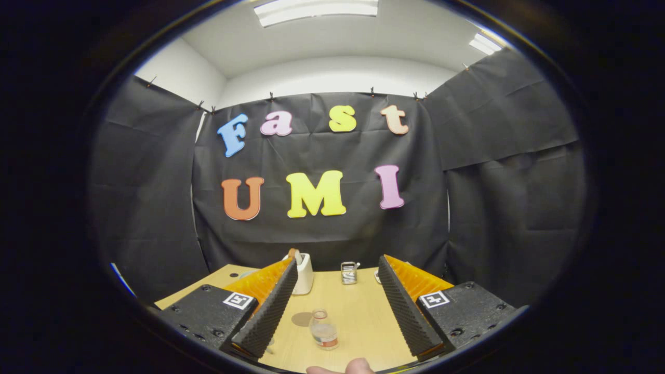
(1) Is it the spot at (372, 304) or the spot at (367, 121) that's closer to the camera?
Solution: spot at (372, 304)
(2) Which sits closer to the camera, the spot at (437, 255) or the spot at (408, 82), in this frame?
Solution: spot at (437, 255)
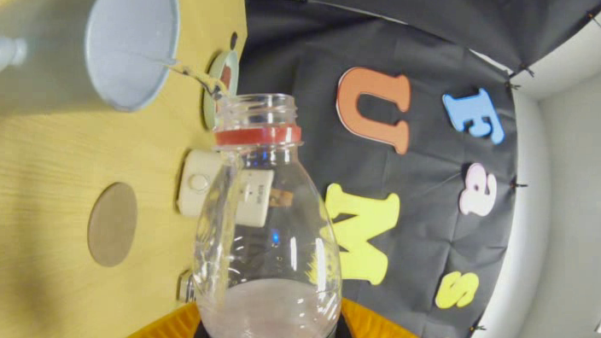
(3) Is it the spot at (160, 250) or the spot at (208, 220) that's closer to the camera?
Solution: spot at (208, 220)
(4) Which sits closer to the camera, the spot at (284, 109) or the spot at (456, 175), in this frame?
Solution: spot at (284, 109)
